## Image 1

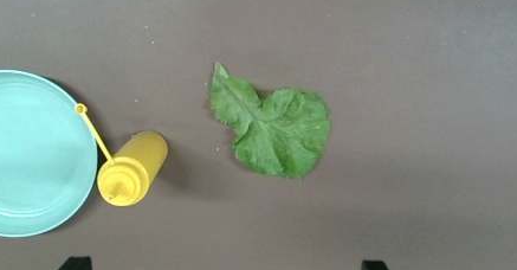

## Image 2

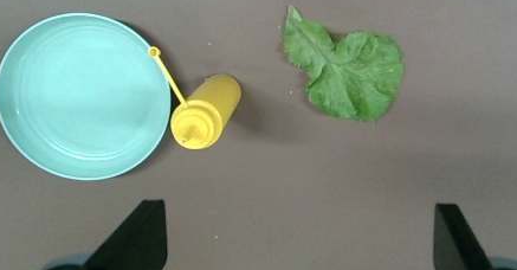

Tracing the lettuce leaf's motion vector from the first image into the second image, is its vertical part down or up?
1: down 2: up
2
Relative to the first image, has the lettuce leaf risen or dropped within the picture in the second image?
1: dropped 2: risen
2
